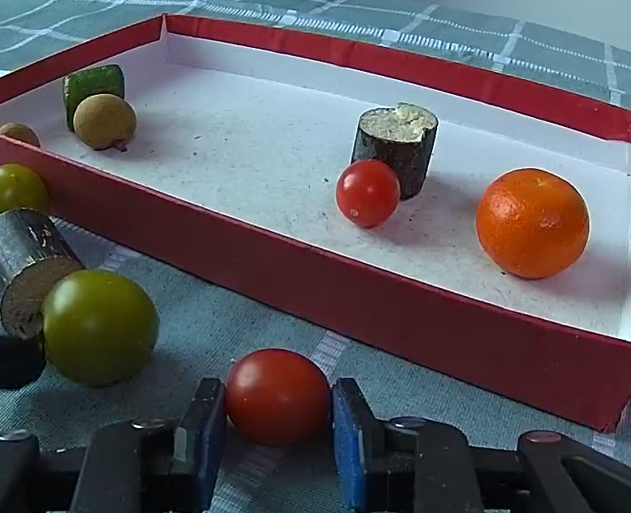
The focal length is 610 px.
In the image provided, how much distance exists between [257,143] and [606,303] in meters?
0.180

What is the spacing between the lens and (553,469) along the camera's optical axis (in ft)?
0.261

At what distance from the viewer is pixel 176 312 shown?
0.205m

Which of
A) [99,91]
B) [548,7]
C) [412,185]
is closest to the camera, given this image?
[412,185]

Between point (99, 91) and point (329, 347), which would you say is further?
point (99, 91)

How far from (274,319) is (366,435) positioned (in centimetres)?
10.5

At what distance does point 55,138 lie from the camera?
30.0 centimetres

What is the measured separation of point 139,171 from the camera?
27.7 centimetres

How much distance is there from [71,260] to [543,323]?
0.455 feet

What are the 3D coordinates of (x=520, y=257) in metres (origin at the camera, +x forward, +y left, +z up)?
(0.215, -0.074, -0.001)

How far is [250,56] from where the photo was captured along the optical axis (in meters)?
0.372

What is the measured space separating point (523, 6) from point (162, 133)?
3.151ft

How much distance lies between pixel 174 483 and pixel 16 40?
1.575ft

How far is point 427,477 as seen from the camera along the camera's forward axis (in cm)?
8.0

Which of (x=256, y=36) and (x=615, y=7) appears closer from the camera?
(x=256, y=36)

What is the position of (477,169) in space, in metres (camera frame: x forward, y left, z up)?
(0.294, -0.079, 0.042)

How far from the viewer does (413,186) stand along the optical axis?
0.868ft

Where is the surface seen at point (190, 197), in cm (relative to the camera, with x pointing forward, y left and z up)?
(26.0, 5.3, 2.5)

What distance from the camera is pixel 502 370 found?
0.567 feet

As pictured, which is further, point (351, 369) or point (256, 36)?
point (256, 36)

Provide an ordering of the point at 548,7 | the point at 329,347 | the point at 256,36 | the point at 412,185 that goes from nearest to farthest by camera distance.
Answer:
the point at 329,347 → the point at 412,185 → the point at 256,36 → the point at 548,7

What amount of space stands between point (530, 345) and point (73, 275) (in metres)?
0.130

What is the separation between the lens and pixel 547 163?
302 millimetres
